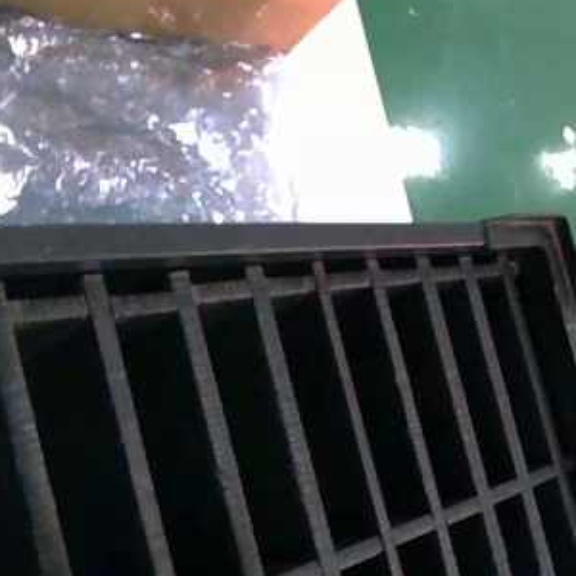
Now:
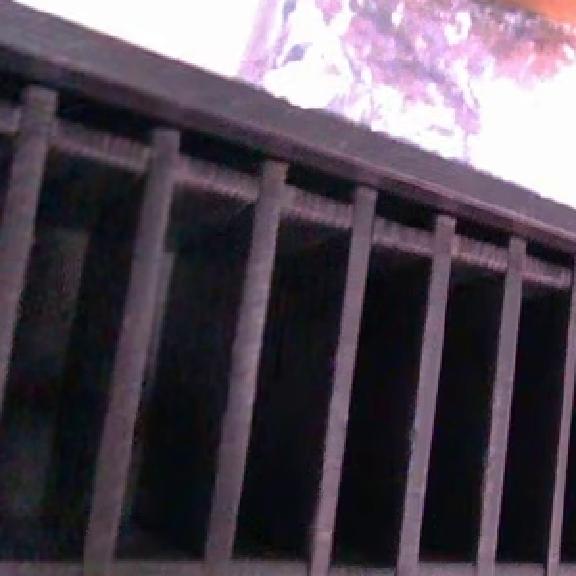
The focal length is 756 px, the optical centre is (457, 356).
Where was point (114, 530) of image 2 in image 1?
out of view
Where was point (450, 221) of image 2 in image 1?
[183, 274]
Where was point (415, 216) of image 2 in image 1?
[148, 281]
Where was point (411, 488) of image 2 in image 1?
[236, 521]
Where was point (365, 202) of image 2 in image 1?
[95, 286]
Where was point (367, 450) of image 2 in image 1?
[184, 502]
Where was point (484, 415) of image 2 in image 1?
[279, 431]
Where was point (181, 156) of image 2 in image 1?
out of view
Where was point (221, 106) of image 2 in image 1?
out of view
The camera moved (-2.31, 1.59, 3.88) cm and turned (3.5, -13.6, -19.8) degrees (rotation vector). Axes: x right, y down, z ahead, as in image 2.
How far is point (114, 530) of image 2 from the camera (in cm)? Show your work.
Match in image 1: out of view, so can't triangulate
Depth ≈ 24.1 cm
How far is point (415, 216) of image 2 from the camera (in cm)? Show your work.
Match in image 1: (148, 281)
Lens distortion: small
Corrected for the turn = (148, 281) rotated by (-3.5, 13.6, 19.8) degrees = (373, 266)
Shift in y = 266 − 216 = 50 px
Pixels from centre = 266 − 356 = -90 px
Depth = (focal length × move down − pixels from centre × move ahead) / shift = (756 × 1.59 − (-90) × 3.88) / 50 = (1202.04 − (-349.2)) / 50 = 1551.24 / 50 = 31.0 cm
